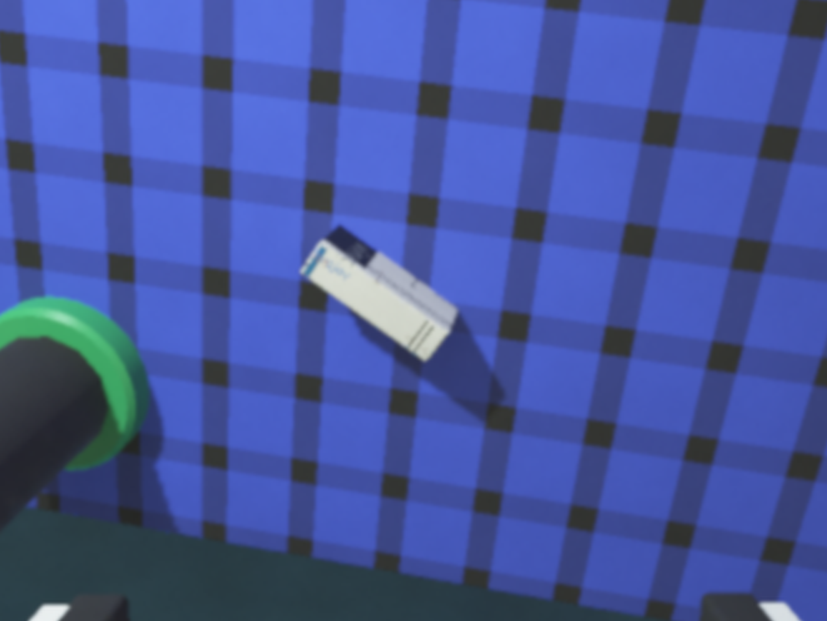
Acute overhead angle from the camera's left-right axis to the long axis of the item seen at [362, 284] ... 35 deg
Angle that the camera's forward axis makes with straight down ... 21 deg
